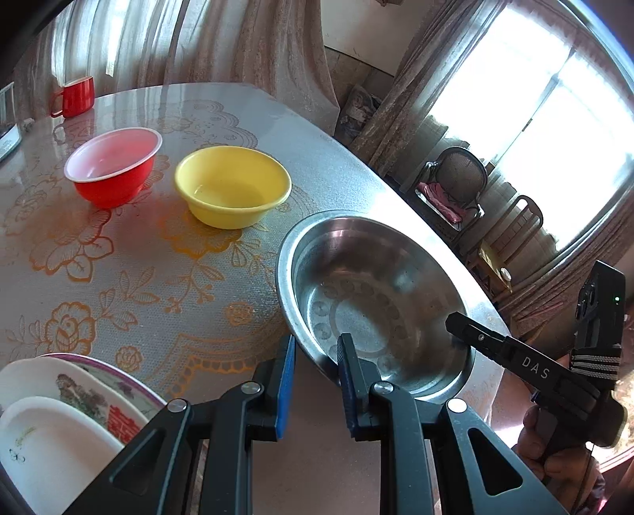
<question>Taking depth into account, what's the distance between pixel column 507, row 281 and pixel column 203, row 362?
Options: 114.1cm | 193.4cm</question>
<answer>193.4cm</answer>
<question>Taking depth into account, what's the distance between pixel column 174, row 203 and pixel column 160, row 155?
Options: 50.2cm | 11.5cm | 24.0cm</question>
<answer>11.5cm</answer>
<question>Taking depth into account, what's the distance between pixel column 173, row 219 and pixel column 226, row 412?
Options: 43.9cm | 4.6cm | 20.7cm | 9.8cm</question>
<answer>20.7cm</answer>
